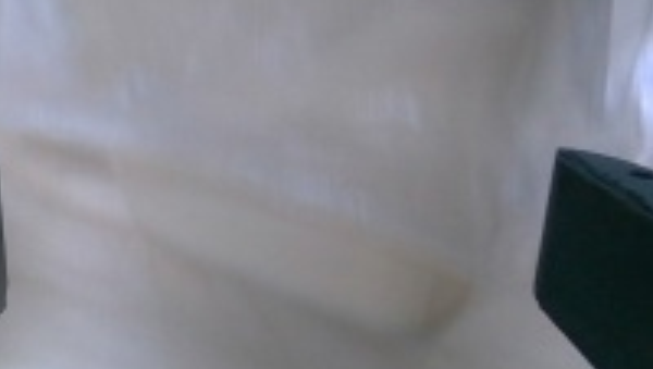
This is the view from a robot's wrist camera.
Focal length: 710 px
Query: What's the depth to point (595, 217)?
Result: ~9.4 centimeters.
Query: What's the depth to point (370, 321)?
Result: ~25.7 centimeters.
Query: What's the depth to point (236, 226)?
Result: ~27.8 centimeters.
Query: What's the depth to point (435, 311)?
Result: ~25.8 centimeters.
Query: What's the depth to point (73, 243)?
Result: ~27.8 centimeters.
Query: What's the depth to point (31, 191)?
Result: ~29.6 centimeters.
